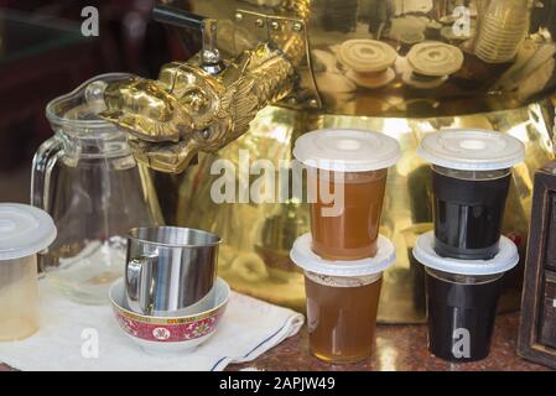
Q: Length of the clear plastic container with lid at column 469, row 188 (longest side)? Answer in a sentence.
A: The longest side of the clear plastic container with lid at column 469, row 188 is approximately 0.12 metres.
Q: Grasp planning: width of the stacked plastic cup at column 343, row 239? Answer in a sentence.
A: The breadth of the stacked plastic cup at column 343, row 239 is about 0.09 metres.
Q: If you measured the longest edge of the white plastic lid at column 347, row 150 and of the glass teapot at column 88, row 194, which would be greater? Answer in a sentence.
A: Of the white plastic lid at column 347, row 150 and the glass teapot at column 88, row 194, the bigger one in real life is the glass teapot.
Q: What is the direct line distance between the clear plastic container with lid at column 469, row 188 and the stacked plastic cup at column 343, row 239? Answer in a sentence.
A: The distance of the clear plastic container with lid at column 469, row 188 from the stacked plastic cup at column 343, row 239 is about 0.13 metres.
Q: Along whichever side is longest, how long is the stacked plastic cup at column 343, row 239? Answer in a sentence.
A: At its longest, the stacked plastic cup at column 343, row 239 measures roughly 0.21 metres.
